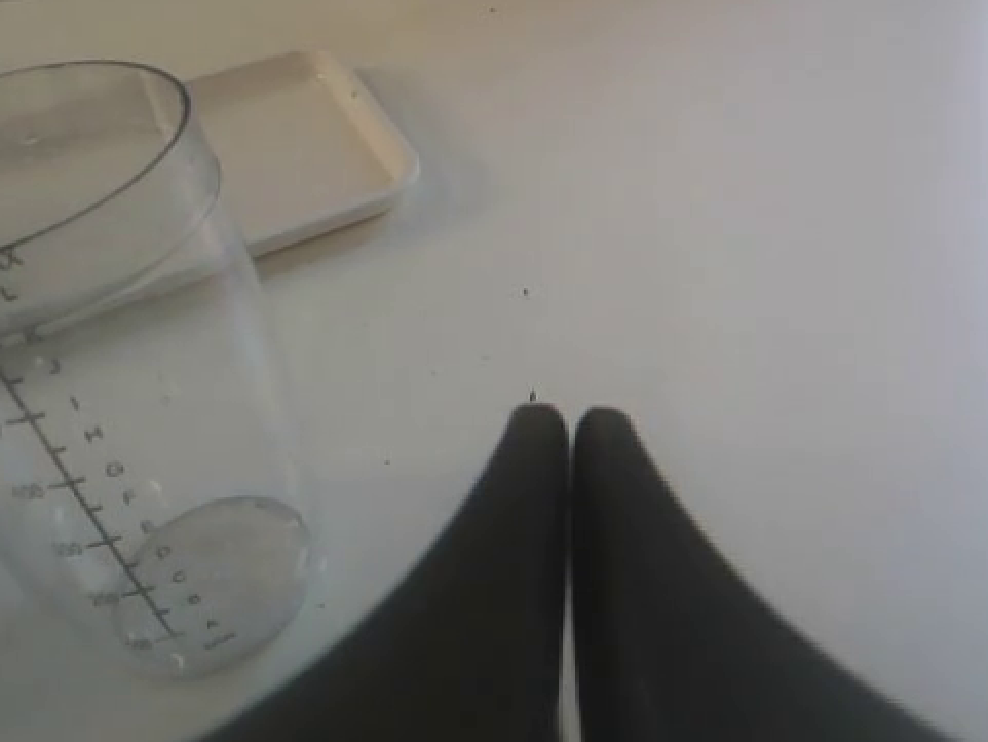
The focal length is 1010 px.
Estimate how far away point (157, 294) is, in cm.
20.9
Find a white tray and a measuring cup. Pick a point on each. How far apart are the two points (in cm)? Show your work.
White tray: pixel (315, 159), depth ≈ 51.2 cm
Measuring cup: pixel (95, 405), depth ≈ 21.2 cm
Gap in the image plane ≈ 7.9 cm
Depth gap = 51.2 - 21.2 = 30.0 cm
Total distance = √(gap in the image plane² + depth gap²) = √(7.9² + 30.0²) = 31.0 cm
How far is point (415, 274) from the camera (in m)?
0.428
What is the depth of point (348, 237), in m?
0.456
